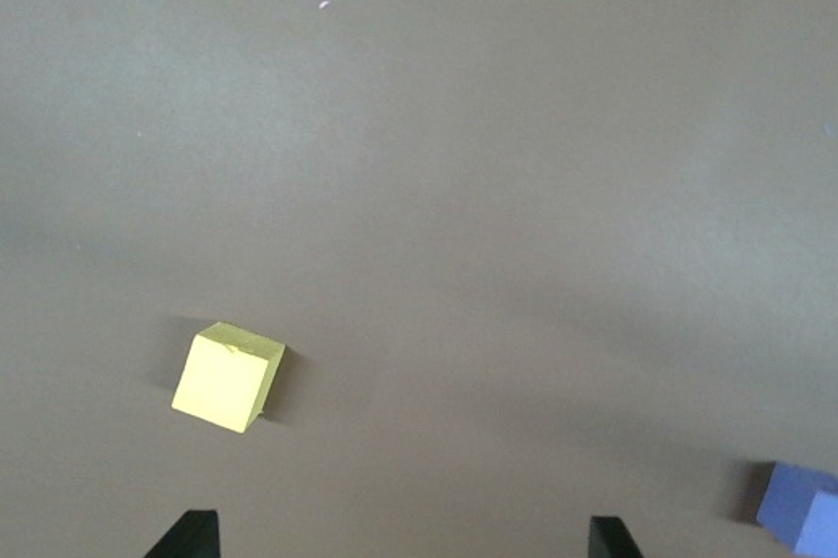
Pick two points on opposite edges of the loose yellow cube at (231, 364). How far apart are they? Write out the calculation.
Actual span ≈ 7.7 cm
Edges: (211, 422), (244, 330)
Span in pixels = √((244 − 211)² + (422 − 330)²) = 98 px
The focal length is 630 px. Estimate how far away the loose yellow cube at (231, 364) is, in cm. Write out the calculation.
Depth = focal length × actual span ÷ span in pixels = 630 × 7.7 ÷ 98 = 49.5 cm
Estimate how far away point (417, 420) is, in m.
0.552
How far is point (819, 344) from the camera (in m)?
0.552
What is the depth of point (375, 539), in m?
0.570
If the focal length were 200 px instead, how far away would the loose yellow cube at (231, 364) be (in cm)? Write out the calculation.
Depth = focal length × actual span ÷ span in pixels = 200 × 7.7 ÷ 98 = 15.7 cm
